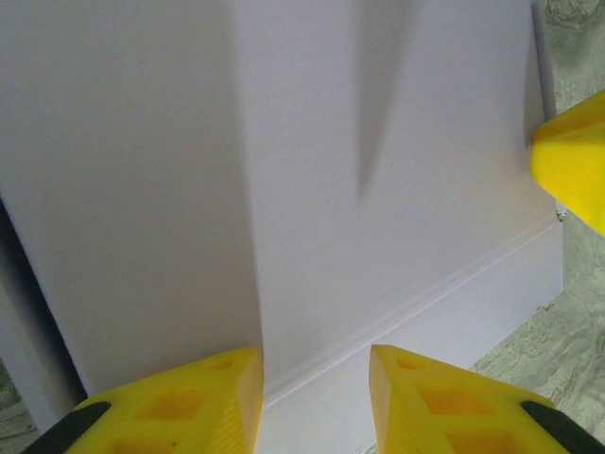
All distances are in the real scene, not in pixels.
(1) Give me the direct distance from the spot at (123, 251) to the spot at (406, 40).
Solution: 9.1 cm
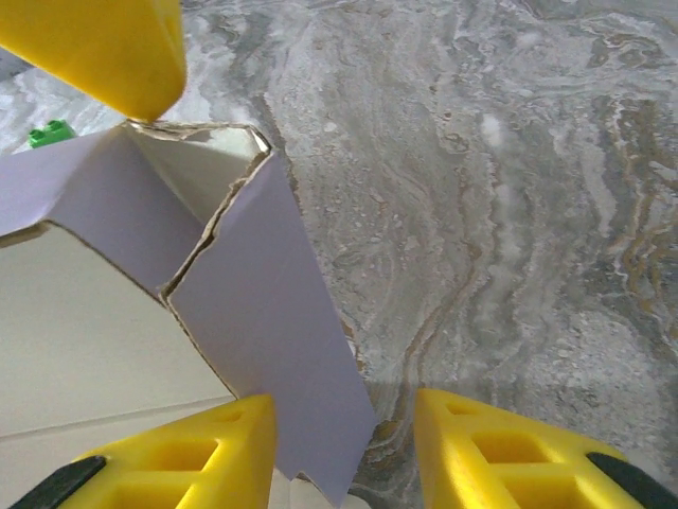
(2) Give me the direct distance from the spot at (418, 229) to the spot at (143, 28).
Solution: 17.9 cm
